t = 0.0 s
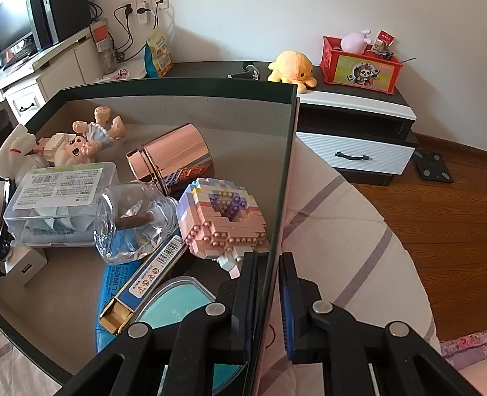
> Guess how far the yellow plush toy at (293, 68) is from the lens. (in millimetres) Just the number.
844
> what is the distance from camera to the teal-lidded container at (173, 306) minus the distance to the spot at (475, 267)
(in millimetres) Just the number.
-686
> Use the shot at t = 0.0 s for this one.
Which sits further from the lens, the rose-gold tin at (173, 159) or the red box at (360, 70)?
red box
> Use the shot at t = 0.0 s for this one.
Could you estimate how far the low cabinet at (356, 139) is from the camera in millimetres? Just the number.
938
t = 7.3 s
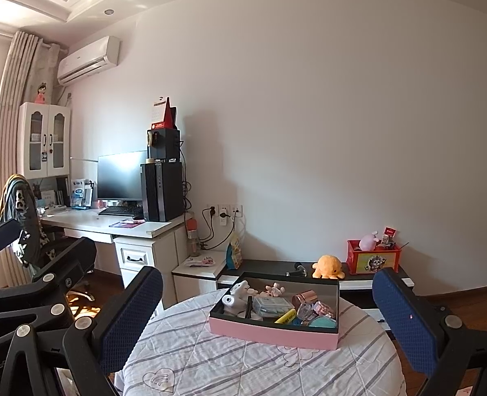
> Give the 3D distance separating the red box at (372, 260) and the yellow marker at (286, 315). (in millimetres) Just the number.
1093
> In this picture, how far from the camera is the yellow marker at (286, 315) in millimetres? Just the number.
535
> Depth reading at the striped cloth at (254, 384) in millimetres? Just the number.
359
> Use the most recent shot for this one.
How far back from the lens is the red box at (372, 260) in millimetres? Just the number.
1371
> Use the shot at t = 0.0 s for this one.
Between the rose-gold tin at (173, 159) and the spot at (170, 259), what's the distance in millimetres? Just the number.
64
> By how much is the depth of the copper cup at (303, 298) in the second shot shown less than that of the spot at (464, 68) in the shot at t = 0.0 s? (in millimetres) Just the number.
269
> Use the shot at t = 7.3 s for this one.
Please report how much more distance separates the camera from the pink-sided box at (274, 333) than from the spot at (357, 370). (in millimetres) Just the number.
114
